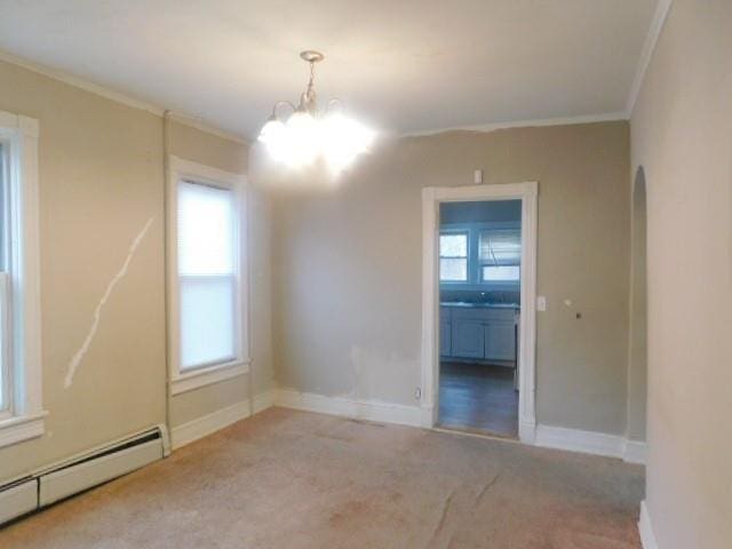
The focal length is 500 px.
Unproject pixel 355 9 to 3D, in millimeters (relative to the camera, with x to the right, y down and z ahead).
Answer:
(-49, -1188, 2246)

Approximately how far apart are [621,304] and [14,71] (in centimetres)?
421

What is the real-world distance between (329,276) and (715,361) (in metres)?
3.58

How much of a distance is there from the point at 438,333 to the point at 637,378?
5.14 feet

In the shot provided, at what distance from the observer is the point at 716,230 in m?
1.41

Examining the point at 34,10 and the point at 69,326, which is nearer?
the point at 34,10

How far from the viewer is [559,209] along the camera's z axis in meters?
3.90

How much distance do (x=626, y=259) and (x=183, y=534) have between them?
11.3 feet

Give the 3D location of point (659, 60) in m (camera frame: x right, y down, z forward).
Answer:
(1.37, -1.00, 2.34)

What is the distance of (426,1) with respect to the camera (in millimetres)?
2164

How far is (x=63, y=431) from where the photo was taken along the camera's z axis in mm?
3072

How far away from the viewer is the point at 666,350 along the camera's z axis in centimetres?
216

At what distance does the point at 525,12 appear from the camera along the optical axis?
2.25m

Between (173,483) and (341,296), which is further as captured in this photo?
(341,296)

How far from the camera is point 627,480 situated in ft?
10.9

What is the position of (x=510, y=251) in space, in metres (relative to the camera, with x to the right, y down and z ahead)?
(2.11, -0.34, 7.32)

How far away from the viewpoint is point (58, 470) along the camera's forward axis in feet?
9.75

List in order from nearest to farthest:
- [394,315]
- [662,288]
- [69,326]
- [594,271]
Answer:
[662,288] → [69,326] → [594,271] → [394,315]

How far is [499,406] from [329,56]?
12.1 ft

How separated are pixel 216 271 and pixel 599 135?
3.28m

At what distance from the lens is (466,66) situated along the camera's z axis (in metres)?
2.87

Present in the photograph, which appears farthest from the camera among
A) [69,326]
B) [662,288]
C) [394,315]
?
[394,315]
